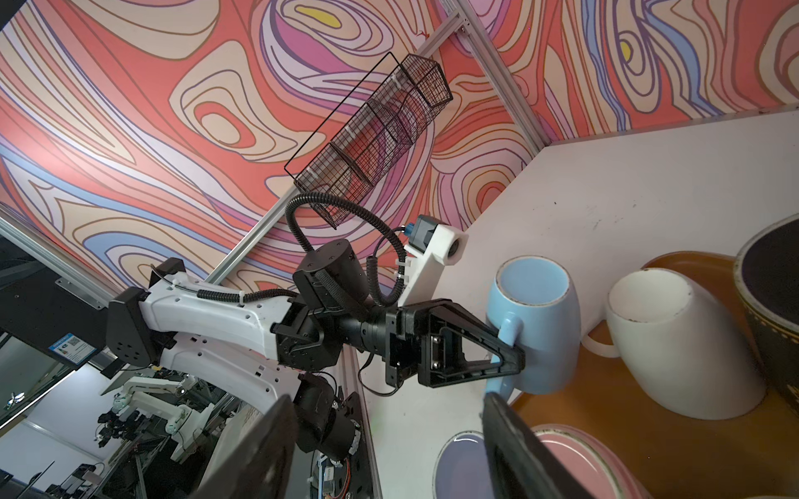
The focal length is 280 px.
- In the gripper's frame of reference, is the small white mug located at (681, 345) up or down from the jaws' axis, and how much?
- Move 6.4 centimeters down.
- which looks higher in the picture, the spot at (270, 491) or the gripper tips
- In the picture, the gripper tips appear higher than the spot at (270, 491).
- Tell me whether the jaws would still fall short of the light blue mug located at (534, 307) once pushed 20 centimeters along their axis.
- No
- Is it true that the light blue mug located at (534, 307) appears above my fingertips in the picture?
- Yes.
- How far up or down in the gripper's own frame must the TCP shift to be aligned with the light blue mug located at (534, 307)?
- It's 4.9 centimeters down.
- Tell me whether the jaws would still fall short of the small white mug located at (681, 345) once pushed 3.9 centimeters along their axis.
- Yes
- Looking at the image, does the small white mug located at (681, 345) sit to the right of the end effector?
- Yes
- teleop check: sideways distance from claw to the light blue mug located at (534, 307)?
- Estimate: 12.0 centimeters right.
